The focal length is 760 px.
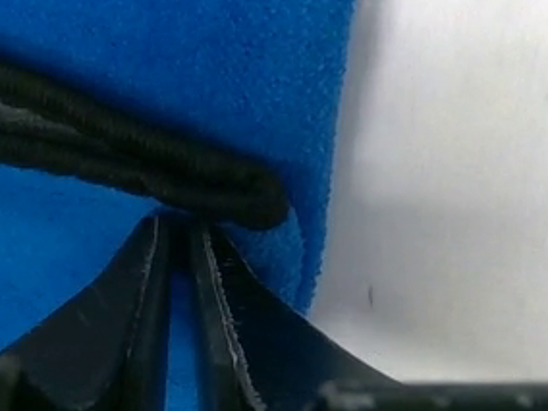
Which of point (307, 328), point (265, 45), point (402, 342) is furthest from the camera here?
point (402, 342)

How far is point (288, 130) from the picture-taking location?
134 mm

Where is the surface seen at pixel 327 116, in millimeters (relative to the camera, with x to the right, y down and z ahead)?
(9, -15, 132)

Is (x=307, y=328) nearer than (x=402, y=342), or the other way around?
(x=307, y=328)

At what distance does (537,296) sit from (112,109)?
0.084 metres

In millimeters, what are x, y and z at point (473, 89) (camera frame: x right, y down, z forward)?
(33, -20, 130)

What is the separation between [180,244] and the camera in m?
0.143

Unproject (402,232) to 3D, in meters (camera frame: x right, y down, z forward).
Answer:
(0.023, 0.005, 0.145)

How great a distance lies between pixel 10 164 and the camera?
0.149 metres

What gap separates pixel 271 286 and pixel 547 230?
0.057 metres

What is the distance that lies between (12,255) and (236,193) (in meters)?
0.057

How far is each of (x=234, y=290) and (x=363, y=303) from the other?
51 millimetres

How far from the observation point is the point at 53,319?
92 mm

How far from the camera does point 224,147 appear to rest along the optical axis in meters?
0.138

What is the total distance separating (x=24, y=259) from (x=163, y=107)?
50 mm

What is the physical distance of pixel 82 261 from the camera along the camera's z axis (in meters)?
0.156

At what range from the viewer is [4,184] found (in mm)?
153

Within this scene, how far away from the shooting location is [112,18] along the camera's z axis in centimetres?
13.4

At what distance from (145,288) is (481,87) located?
6.5 cm

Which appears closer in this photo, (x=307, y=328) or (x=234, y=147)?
(x=307, y=328)

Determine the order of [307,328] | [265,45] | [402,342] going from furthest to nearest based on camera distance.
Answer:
[402,342], [265,45], [307,328]

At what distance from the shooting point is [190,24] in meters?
0.131

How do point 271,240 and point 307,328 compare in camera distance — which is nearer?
point 307,328
